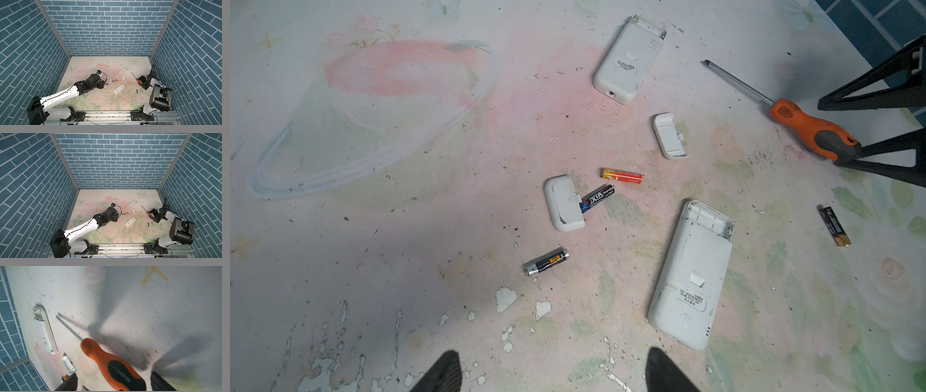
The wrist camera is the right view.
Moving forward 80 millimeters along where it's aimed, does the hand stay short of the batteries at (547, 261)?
yes
